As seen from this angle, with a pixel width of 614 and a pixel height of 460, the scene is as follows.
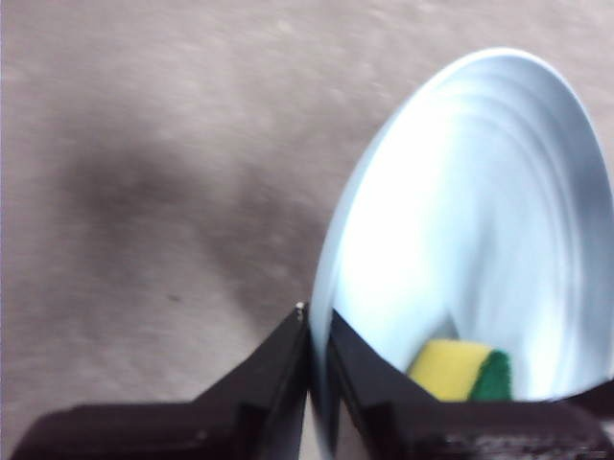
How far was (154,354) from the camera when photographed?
24.0cm

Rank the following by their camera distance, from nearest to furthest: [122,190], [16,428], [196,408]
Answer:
[196,408] → [16,428] → [122,190]

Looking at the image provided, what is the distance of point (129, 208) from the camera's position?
260 mm

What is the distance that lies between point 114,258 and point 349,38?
24.8 centimetres

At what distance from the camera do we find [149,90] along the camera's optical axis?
0.289 meters

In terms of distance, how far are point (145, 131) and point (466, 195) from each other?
20.1 centimetres

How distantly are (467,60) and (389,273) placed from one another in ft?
0.272

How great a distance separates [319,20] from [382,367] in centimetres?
32.8

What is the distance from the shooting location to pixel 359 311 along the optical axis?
5.90 inches

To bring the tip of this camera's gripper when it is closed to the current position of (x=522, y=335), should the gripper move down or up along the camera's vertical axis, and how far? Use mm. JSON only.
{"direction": "down", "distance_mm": 23}

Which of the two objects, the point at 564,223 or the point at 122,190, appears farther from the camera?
the point at 122,190

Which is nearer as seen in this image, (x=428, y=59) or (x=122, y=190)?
(x=122, y=190)

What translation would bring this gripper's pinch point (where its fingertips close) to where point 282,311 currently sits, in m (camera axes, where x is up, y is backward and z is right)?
(-0.023, -0.136, -0.020)

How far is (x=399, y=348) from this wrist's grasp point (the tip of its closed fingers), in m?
0.051

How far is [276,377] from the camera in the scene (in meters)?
0.088

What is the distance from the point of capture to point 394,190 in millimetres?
159

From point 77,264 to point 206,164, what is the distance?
0.096m

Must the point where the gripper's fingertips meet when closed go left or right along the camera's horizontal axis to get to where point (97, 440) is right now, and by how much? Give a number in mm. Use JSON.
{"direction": "left", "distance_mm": 26}

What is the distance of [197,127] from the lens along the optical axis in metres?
0.290

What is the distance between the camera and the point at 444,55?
384 mm

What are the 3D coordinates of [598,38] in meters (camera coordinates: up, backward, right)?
(0.204, -0.461, 0.300)

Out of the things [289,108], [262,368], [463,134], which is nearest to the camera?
[262,368]

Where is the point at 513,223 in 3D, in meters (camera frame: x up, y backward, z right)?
(0.003, -0.208, 0.095)

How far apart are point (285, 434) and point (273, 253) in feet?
0.625

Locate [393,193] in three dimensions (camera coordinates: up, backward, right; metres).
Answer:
(0.014, -0.159, 0.029)

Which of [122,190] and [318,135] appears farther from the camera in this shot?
[318,135]

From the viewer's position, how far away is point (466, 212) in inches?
7.54
